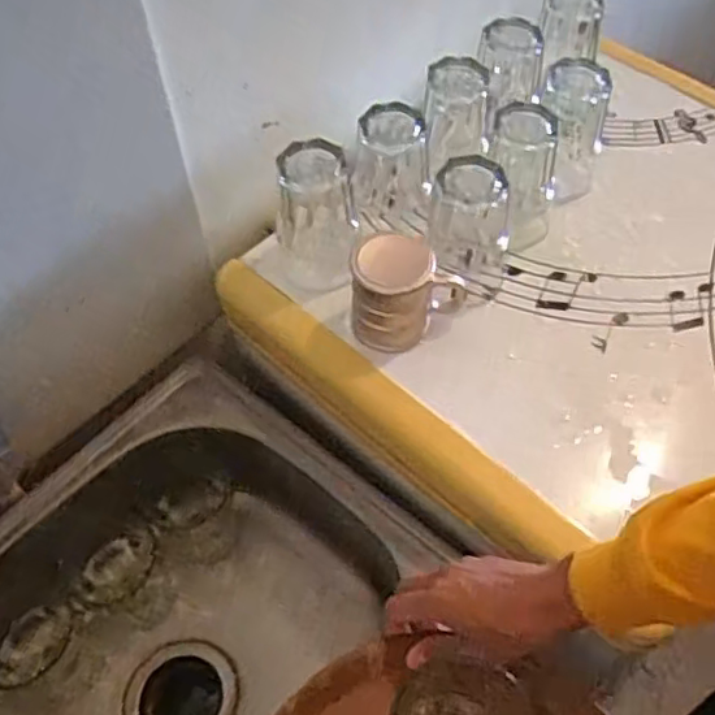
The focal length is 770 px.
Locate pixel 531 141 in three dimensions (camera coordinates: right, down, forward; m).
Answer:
(0.162, -0.203, 0.701)

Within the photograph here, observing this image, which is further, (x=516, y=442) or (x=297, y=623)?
(x=297, y=623)

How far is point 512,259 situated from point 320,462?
0.277 m

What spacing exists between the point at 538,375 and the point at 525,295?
8.7 centimetres

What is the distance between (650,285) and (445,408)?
0.253m

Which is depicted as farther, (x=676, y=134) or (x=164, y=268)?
(x=676, y=134)

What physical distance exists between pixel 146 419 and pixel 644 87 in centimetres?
69.2

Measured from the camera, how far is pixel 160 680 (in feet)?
2.574

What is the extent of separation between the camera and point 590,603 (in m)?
0.467

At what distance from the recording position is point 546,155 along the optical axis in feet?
2.363

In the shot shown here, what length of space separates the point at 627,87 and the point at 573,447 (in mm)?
490

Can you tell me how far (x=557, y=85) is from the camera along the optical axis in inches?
28.93

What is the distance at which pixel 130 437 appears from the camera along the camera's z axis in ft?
2.526

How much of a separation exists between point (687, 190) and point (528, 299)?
24.2 cm

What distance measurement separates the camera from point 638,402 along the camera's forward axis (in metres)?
0.685

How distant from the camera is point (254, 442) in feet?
2.552

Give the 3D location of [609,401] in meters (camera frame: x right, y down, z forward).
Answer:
(0.229, 0.040, 0.689)

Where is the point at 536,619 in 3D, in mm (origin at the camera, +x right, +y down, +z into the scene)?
(119, 173, 512)

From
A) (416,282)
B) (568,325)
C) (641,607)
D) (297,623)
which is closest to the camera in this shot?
(641,607)

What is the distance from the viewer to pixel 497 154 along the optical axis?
0.724 meters

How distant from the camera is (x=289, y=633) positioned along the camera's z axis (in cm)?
80.8

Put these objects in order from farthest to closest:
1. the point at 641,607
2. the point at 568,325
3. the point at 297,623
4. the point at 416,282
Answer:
the point at 297,623 → the point at 568,325 → the point at 416,282 → the point at 641,607
